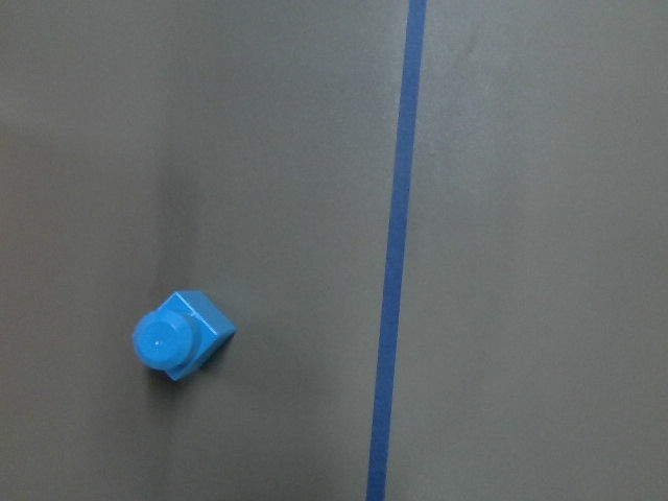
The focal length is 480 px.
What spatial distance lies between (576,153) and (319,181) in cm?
14.8

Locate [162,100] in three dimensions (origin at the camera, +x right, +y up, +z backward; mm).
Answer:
(-102, 88, -285)

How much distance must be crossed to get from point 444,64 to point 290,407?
0.216m

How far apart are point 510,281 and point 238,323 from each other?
155mm

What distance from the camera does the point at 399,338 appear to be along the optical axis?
27.0cm

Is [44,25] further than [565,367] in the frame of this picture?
Yes

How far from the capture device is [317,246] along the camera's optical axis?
0.276 m

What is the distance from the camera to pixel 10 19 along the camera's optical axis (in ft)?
0.955

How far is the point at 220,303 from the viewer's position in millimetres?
274

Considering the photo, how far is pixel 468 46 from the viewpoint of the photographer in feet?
0.929

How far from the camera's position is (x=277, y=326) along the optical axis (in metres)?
0.272

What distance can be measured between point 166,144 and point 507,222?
0.664 feet

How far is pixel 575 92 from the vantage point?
280mm

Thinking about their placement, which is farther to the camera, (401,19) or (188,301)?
(401,19)

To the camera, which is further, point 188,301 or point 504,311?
point 504,311

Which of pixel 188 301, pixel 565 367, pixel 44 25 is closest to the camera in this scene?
pixel 188 301

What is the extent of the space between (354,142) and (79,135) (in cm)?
16.2

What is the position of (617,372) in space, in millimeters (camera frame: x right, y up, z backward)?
(156, -68, -266)

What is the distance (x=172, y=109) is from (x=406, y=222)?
15.2cm

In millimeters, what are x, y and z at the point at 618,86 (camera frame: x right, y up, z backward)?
(164, 95, -279)

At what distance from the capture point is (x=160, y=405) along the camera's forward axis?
27.0cm

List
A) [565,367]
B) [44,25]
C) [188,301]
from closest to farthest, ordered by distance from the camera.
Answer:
[188,301] → [565,367] → [44,25]

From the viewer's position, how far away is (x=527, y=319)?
27.0cm
